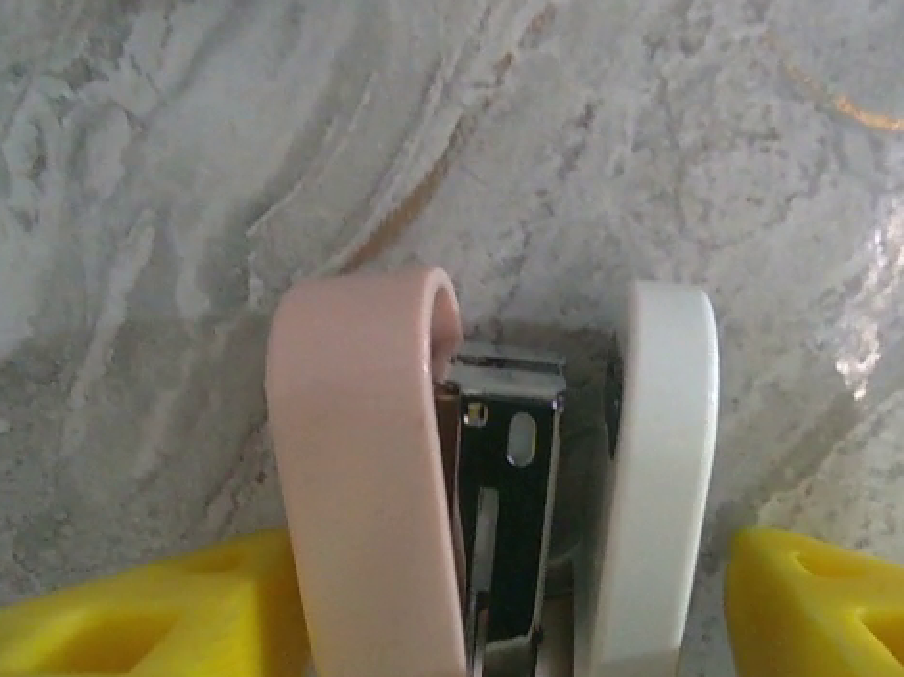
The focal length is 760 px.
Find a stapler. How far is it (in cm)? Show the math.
Pixel: (465, 631)
Opposite edges: (286, 508), (703, 508)
Apparent size = 703 - 286 = 417 px
Actual size ≈ 3.8 cm
Depth = focal length · actual size / apparent size = 760 · 3.8 / 417 = 6.9 cm
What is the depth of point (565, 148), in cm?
8.5
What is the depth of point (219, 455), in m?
0.10
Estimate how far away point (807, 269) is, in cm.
8.7
